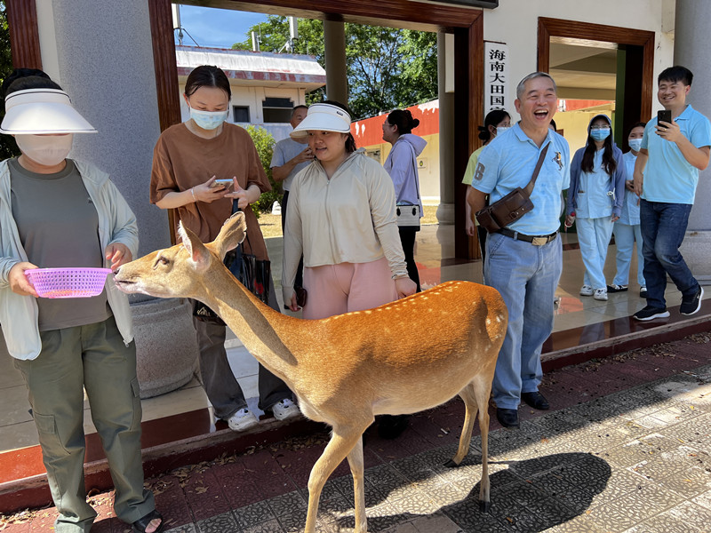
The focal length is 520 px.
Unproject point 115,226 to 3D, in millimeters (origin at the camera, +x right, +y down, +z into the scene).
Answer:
(-1183, -195, 2580)

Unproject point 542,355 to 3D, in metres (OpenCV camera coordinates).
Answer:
(1.61, 0.77, 4.52)

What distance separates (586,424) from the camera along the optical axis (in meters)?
3.63

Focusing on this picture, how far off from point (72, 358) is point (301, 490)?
1409mm

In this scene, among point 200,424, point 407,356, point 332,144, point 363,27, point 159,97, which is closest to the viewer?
point 407,356

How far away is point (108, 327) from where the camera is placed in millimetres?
2508

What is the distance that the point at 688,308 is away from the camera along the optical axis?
544 centimetres

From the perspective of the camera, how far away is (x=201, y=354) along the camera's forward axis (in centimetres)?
324

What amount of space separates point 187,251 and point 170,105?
11.6 ft

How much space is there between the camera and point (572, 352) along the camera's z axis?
4.68 m

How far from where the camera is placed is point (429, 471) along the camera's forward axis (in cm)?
310

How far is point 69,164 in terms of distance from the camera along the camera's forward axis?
2.43 meters

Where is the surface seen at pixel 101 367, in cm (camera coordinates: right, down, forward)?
(-120, 48, 248)

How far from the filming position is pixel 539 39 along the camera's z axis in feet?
26.2

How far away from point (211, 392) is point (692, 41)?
7393 millimetres

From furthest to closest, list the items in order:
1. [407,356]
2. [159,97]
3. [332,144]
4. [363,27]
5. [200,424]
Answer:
1. [363,27]
2. [159,97]
3. [200,424]
4. [332,144]
5. [407,356]

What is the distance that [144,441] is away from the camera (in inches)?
127

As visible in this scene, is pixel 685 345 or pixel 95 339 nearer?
pixel 95 339

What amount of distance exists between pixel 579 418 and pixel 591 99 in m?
19.0

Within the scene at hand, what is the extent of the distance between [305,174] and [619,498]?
2471 millimetres

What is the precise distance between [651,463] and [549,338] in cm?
191

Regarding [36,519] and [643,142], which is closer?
[36,519]

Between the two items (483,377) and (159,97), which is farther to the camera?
(159,97)
